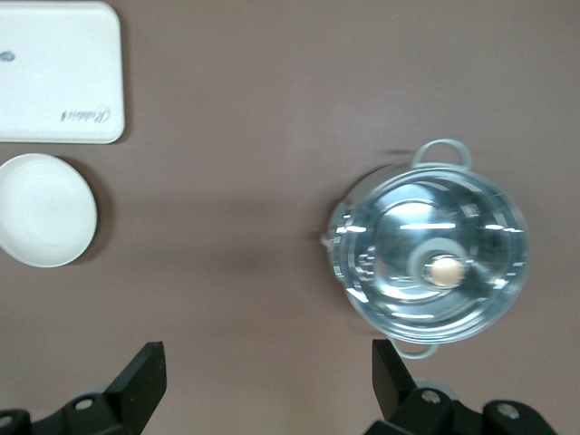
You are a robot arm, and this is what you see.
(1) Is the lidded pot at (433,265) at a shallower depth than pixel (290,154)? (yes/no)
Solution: Yes.
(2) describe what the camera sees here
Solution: A metal pot with a glass lid, a round white dish and a white rounded-corner object sit on a brownish surface, with black gripper fingers at the bottom edge.
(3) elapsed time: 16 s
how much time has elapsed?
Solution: 16 s
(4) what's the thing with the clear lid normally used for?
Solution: It's normally used for cooking food such as soups or stews.
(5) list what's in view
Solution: pot with glass lid, round white dish, white rounded-corner object, black gripper fingers
